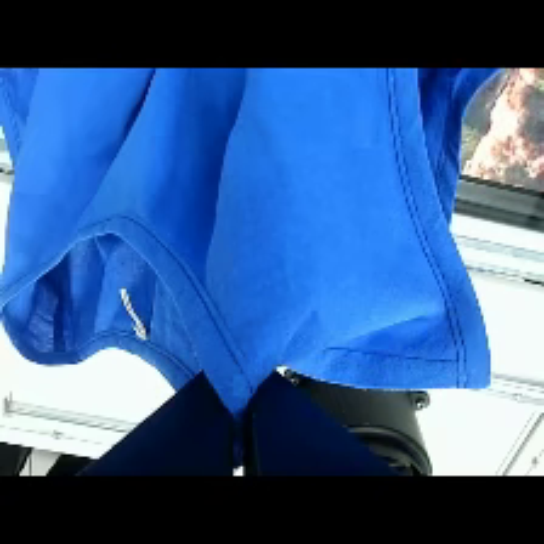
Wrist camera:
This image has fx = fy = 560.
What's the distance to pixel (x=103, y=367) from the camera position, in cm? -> 47.8
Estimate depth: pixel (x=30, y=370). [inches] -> 19.1
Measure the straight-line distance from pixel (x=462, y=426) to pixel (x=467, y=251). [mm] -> 172
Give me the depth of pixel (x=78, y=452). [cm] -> 53.4
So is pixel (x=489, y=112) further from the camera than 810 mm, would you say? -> No
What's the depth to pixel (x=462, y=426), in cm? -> 48.7
